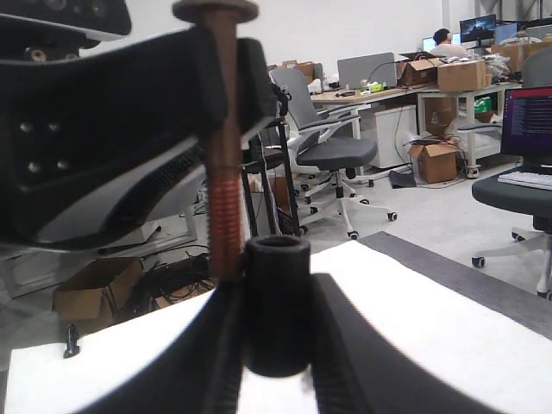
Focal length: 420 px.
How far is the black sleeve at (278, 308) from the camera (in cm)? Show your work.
True size ≈ 3.5 cm
Endpoints: (278, 235), (278, 378)
Apparent size = 378 - 235 = 143 px
Depth = focal length * true size / apparent size = 420 * 3.5 / 143 = 10.3 cm
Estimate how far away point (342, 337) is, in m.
0.083
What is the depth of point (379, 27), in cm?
479.6
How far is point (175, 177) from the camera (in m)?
0.133
